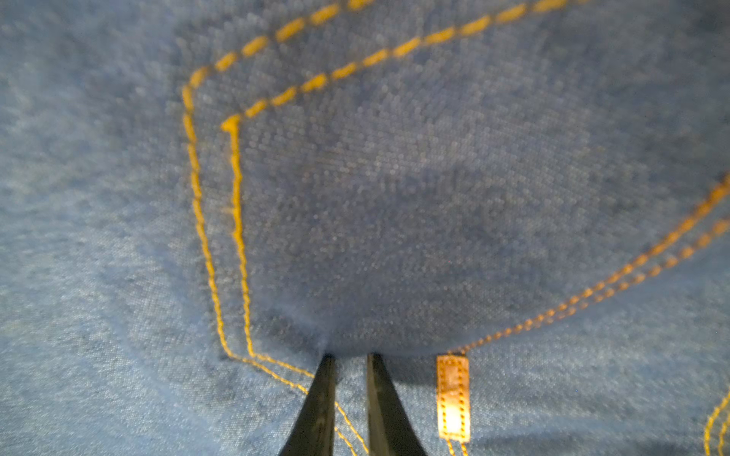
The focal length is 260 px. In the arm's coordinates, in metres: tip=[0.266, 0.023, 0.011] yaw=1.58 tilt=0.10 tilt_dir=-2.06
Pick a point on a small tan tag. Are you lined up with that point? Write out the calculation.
Small tan tag: at (452, 366)
Going straight down, the gripper lands at: (351, 369)
Offset right in the image: about 0.035 m
Offset up in the image: about 0.007 m
Image right, in the arm's axes = (cos(yaw), sin(yaw)) = (cos(1.58), sin(1.58)) = (-0.009, 1.000)
Image up, in the arm's axes = (-sin(yaw), cos(yaw)) = (-1.000, -0.009)
Move = offset right * image right + offset up * image up = 0.035 * (-0.009, 1.000) + 0.007 * (-1.000, -0.009) = (-0.007, 0.035) m
New position = tip + move = (0.266, 0.023) + (-0.007, 0.035) = (0.259, 0.058) m
Length of the move = sqrt((-0.007)^2 + 0.035^2) = 0.036 m
Lined up (within 0.02 m)? 0.036 >= 0.02, so no
